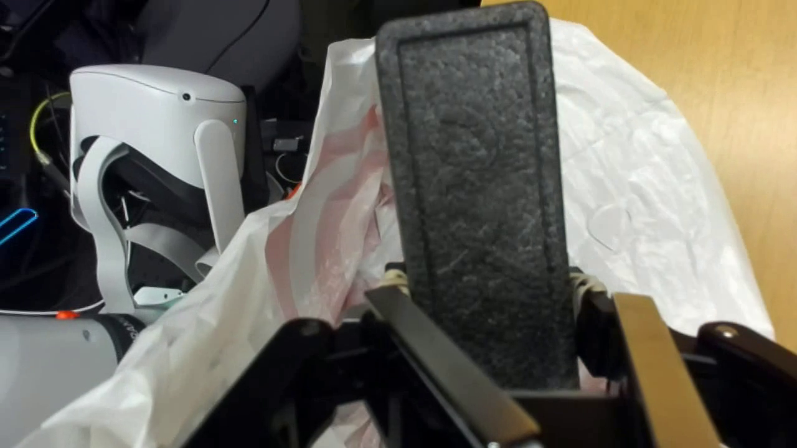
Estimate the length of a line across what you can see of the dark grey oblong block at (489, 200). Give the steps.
Physical size ~ 5.1 cm
Edge pixels: (397, 208), (562, 194)
Size in pixels = sqrt((562 - 397)**2 + (208 - 194)**2) = 166 px
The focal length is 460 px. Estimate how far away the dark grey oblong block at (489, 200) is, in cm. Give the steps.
Depth = focal length * physical size / size in pixels = 460 * 5.1 / 166 = 14.1 cm
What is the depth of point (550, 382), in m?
0.15
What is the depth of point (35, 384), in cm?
31.6
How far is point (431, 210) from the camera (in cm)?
14.2
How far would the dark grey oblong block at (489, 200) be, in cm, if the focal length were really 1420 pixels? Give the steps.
Depth = focal length * physical size / size in pixels = 1420 * 5.1 / 166 = 43.6 cm
